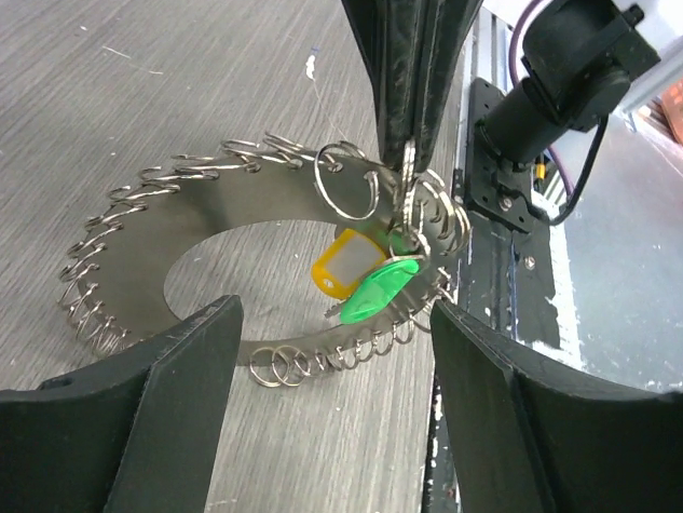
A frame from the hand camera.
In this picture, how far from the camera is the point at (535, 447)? Close to 7 cm.
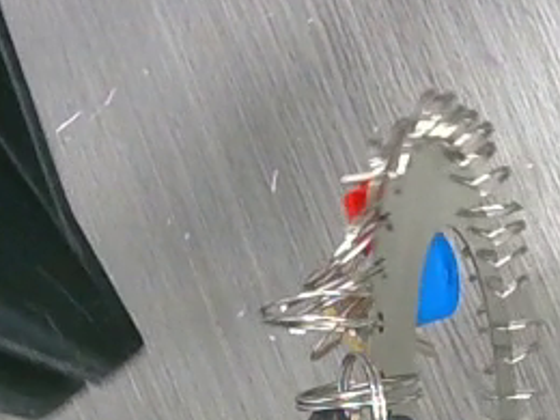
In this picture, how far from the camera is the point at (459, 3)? Close to 35 cm.
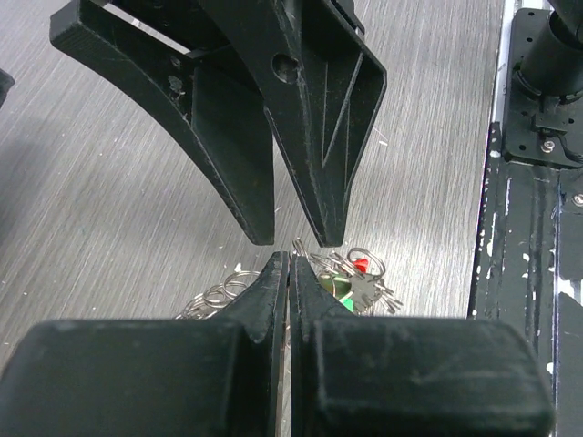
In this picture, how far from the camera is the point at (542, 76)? Close to 33 cm.
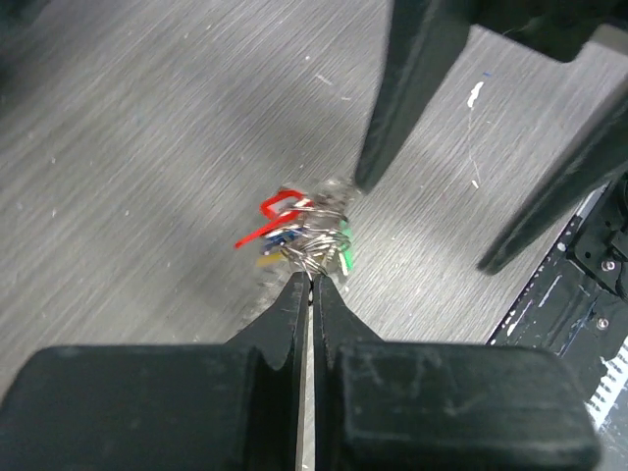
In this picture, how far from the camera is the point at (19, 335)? Close to 28 cm.
